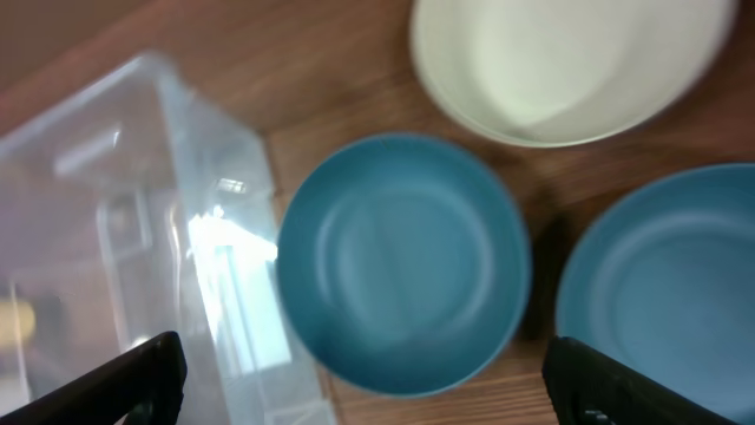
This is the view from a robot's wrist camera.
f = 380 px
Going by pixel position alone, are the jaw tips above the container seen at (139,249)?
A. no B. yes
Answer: A
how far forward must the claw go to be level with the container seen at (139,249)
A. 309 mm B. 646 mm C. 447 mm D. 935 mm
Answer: A
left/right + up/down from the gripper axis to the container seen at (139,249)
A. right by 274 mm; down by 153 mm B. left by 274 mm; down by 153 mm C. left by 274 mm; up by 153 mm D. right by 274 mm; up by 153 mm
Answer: B
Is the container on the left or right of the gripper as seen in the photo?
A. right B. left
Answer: B
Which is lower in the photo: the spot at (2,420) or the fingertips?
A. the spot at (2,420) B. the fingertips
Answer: A
